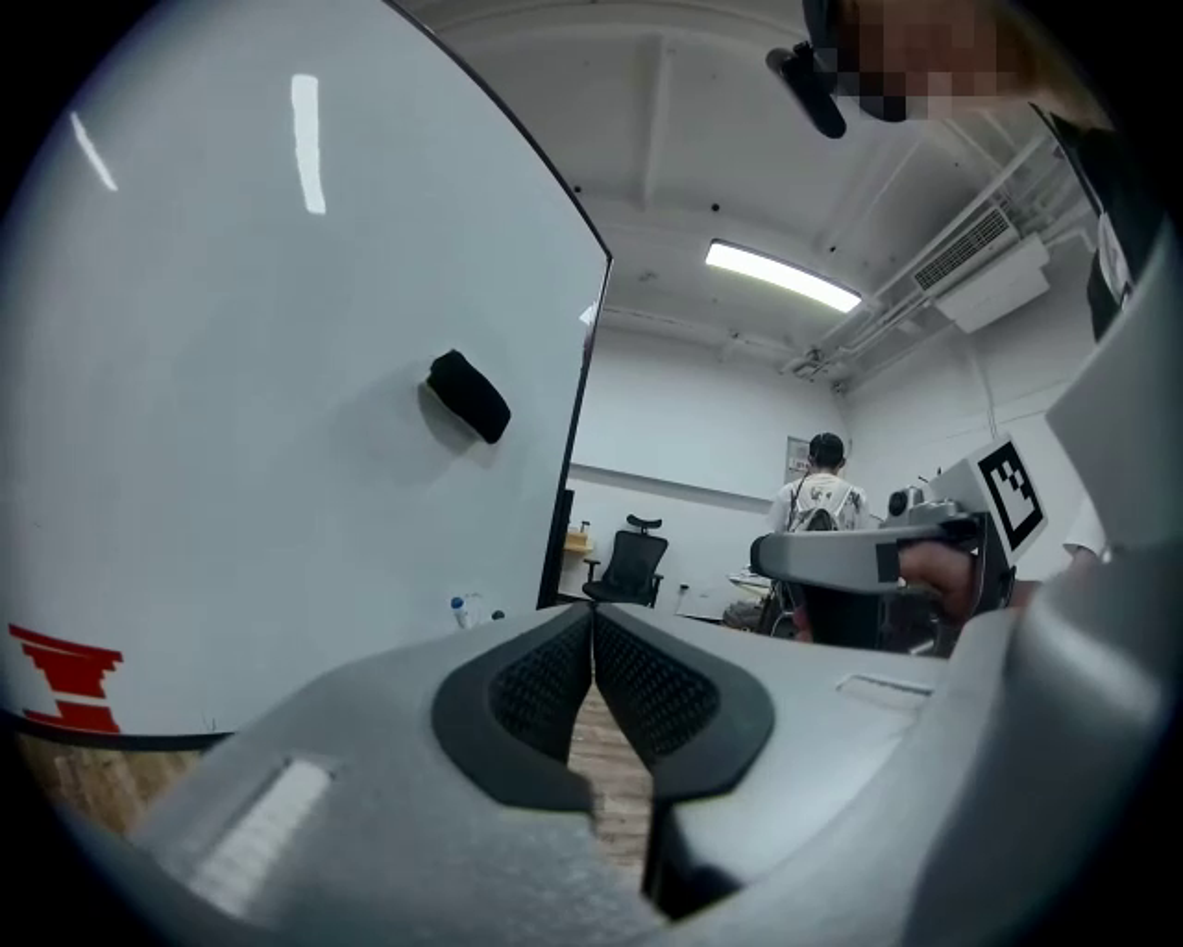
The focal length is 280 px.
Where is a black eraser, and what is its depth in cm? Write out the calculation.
Position in the image: (468, 396)
Opposite edges: (451, 415), (487, 379)
Apparent span = √((487 − 451)² + (415 − 379)²) = 51 px
Actual span ≈ 5.7 cm
Distance = focal length × actual span / apparent span = 280 × 5.7 / 51 = 31.3 cm
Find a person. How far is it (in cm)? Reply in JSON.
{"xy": [823, 496], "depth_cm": 107.3}
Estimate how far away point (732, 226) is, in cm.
160.9
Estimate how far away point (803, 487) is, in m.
1.150
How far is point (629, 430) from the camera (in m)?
2.882
